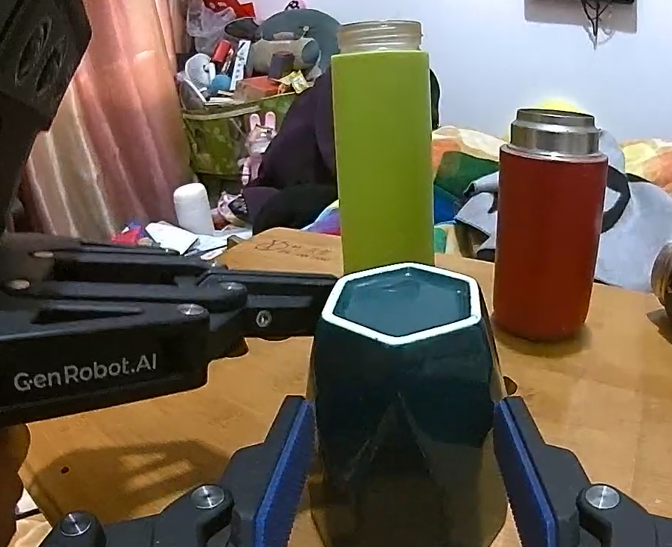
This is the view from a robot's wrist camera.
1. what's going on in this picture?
black gripper fingers are around a dark, glossy faceted object on a wooden table, with bottles behind it and a cluttered room in the background.
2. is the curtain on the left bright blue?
no, it's pinkish-peach
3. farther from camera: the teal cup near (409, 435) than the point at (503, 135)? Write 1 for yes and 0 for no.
0
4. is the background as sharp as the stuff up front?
no, it's a bit softer
